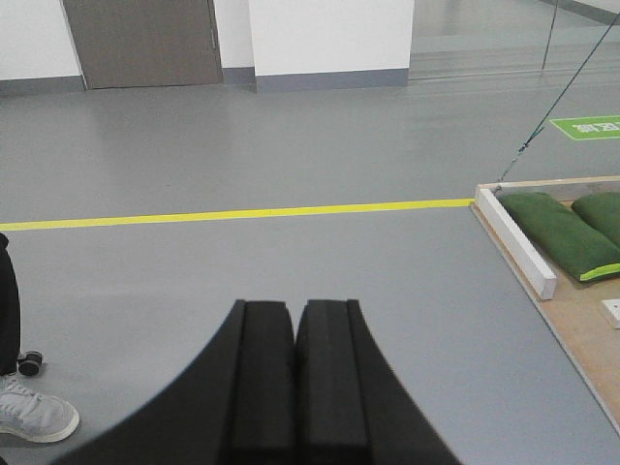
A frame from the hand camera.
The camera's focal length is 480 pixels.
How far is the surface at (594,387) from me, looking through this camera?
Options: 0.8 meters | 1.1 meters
1.1 meters
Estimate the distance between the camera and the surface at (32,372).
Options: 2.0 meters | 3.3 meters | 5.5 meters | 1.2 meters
1.2 meters
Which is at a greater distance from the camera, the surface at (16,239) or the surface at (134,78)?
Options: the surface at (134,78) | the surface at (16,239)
the surface at (134,78)
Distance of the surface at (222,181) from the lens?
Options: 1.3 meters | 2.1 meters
2.1 meters
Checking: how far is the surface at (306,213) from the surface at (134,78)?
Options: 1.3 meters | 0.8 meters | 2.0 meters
2.0 meters
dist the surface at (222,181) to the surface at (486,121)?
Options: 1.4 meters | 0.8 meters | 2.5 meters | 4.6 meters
1.4 meters
